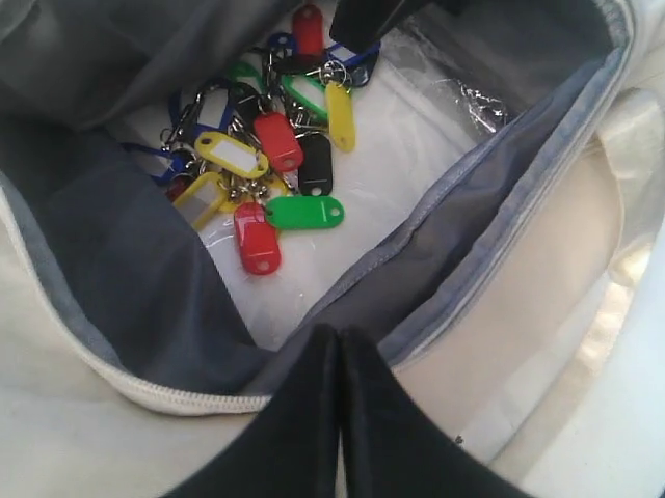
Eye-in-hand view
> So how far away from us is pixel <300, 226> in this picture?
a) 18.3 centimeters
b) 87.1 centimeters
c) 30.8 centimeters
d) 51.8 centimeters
c
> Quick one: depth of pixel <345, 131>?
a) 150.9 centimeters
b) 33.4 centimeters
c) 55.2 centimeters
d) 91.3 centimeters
b
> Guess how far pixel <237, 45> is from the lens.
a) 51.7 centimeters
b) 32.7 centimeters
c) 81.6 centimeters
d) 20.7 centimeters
b
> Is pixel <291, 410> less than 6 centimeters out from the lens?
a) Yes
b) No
b
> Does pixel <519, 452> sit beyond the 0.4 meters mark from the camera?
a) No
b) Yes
a
